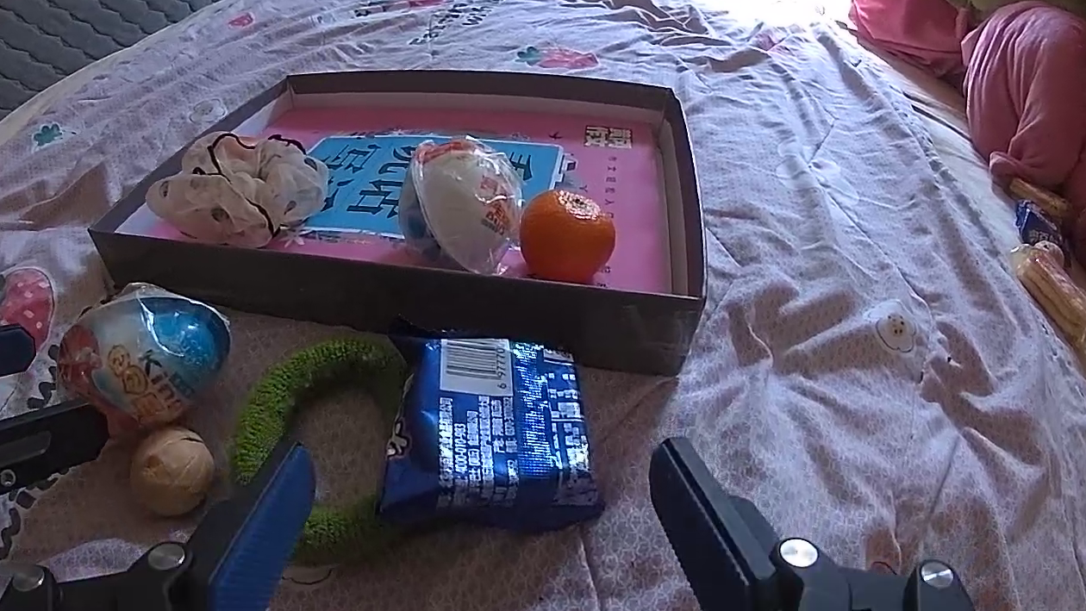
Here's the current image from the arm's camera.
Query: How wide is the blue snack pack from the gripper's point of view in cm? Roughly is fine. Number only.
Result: 6
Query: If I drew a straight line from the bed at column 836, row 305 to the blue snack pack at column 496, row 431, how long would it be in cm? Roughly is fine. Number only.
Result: 18
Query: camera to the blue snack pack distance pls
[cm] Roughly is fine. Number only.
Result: 14
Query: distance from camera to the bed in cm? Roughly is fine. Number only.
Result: 21
